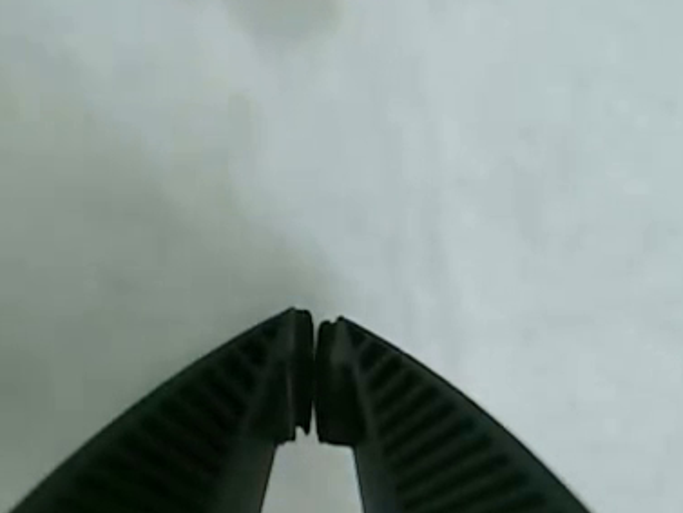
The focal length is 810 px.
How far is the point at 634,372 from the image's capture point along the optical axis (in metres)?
0.128

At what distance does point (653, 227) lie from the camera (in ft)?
0.398

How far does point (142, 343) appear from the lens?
4.89 inches

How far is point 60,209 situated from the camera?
11.8cm

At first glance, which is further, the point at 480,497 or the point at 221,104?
the point at 221,104

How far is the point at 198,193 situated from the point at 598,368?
6.7cm

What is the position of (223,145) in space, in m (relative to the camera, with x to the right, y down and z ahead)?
(-0.017, -0.016, 0.116)

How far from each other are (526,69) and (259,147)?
0.039 meters

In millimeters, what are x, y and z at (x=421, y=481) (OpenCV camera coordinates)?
(9, 25, 91)

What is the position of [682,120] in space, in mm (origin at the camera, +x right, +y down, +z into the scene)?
(49, -20, 117)

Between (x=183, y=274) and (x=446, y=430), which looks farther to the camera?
(x=183, y=274)

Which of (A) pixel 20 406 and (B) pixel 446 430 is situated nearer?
(B) pixel 446 430

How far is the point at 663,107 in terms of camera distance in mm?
116

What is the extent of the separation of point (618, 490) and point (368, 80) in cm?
7.8

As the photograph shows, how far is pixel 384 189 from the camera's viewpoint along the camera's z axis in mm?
119

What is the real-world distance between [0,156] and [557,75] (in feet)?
0.259

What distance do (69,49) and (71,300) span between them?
0.036 metres

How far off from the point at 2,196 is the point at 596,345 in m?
0.091

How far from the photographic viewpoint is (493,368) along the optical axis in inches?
5.01

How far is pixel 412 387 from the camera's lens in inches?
4.20

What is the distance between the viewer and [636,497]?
0.442 feet
